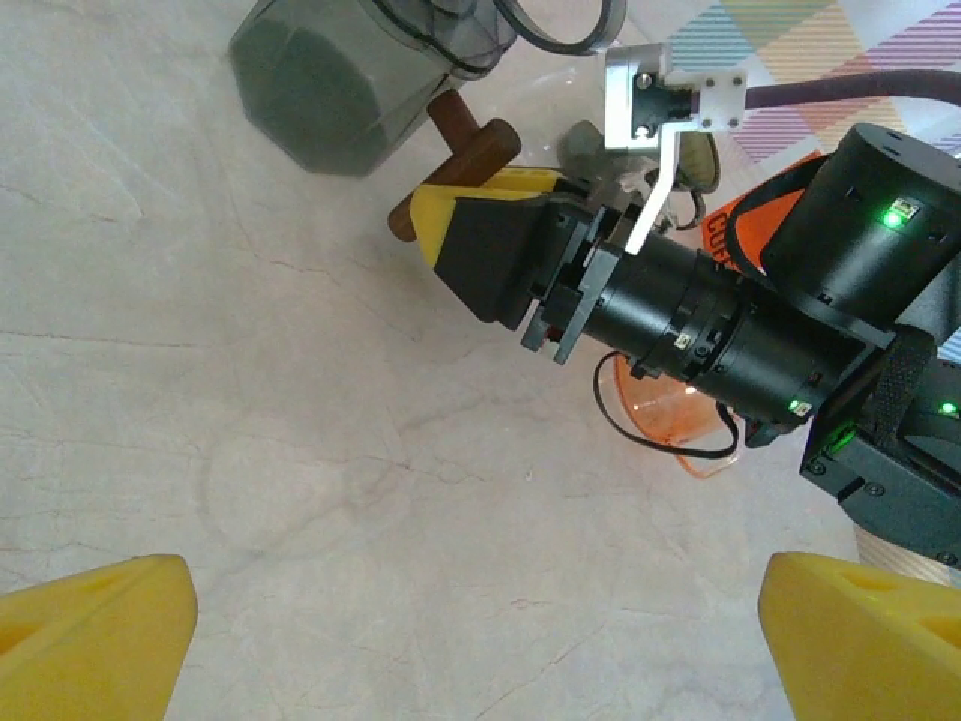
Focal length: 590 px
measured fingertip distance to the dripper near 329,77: 23.1 centimeters.
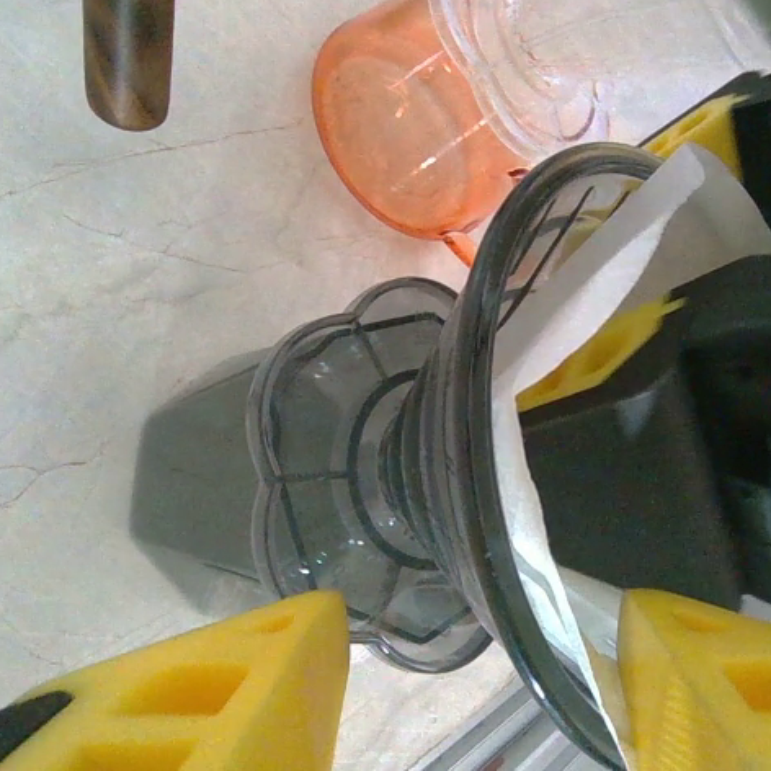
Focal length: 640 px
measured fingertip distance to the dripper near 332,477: 6.2 centimeters.
